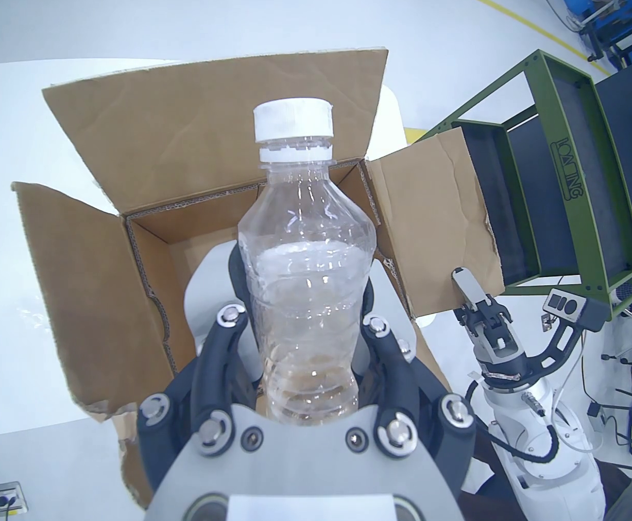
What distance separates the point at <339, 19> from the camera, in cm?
104.9 centimetres
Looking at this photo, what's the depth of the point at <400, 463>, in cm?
5.5 centimetres
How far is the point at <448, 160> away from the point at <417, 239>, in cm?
10.7 centimetres
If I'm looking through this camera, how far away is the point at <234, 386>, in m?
0.075 metres
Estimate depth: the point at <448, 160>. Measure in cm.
31.9 centimetres
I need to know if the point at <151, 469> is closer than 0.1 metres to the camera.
yes
